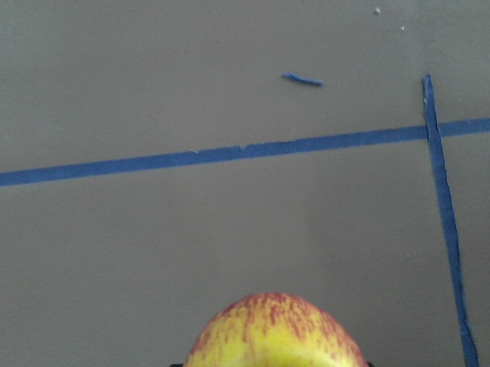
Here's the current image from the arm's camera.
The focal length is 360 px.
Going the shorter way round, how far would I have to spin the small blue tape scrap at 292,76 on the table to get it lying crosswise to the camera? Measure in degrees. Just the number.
17
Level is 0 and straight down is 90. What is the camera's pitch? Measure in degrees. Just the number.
84
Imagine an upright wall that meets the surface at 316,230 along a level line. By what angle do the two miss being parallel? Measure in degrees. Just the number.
90
